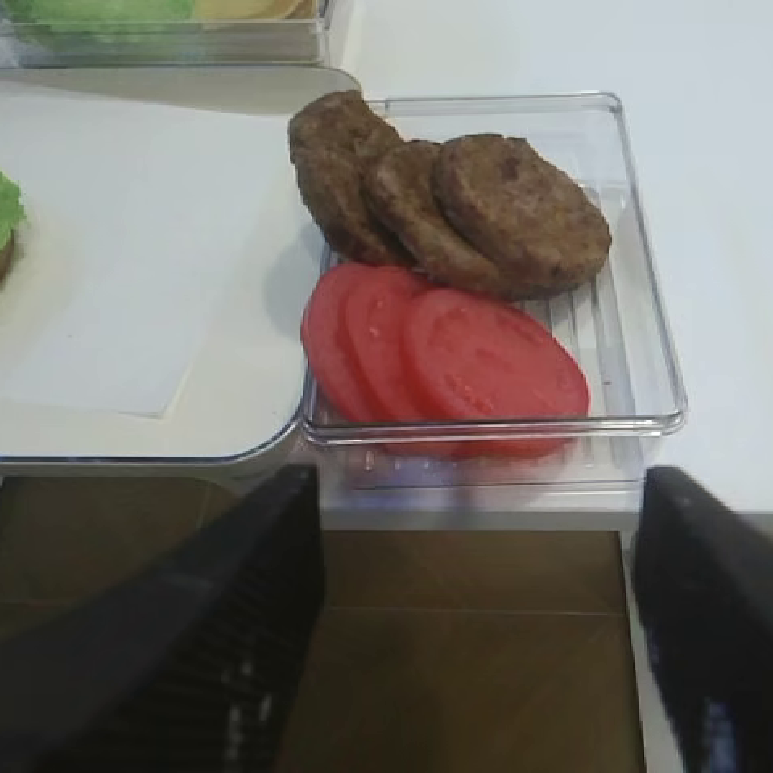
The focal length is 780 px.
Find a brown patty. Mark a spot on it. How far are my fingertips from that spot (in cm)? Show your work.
Where the fingertips would meet: at (479, 523), depth ≈ 12.2 cm
Brown patty: at (527, 216), depth ≈ 33.5 cm
Forward = object depth − fingertip depth = 33.5 − 12.2 = 21.3 cm
Right of the fingertips ≈ 1.9 cm
Down from the fingertips ≈ -8.7 cm
Total distance = √(forward² + right² + down²) = √(21.3² + 1.9² + (-8.7)²) = 23.1 cm
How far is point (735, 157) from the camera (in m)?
0.427
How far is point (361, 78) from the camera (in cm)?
47.3
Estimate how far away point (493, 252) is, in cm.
32.0
